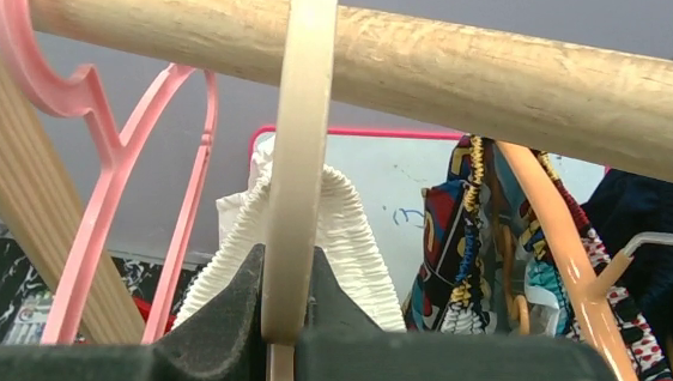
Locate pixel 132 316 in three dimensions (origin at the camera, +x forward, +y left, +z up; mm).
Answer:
(443, 178, -110)

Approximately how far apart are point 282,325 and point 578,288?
0.398ft

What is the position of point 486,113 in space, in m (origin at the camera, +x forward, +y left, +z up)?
(0.133, -0.038, 0.019)

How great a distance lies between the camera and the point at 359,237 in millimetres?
153

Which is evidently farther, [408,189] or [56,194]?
[408,189]

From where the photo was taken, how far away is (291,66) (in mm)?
77

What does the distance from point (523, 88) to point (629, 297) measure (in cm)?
14.6

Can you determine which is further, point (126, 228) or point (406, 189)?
point (126, 228)

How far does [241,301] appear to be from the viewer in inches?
3.85

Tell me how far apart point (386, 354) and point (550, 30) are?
554mm

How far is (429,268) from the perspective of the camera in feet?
1.301

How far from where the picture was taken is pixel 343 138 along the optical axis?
0.631 metres

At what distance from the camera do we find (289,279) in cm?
8.5

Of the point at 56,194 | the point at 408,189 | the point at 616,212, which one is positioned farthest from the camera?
the point at 408,189

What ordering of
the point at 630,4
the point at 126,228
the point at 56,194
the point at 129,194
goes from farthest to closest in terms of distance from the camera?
1. the point at 126,228
2. the point at 129,194
3. the point at 630,4
4. the point at 56,194

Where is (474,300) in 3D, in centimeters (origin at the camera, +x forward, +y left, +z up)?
(28.7, -7.6, -6.0)

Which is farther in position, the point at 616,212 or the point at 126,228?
the point at 126,228

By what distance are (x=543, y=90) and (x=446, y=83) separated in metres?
0.023

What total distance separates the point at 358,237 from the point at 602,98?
7.2 centimetres

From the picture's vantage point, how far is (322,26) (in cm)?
7.8

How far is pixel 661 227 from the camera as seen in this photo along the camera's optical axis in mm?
236

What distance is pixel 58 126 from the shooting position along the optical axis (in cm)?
69.6

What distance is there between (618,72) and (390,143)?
0.500 m
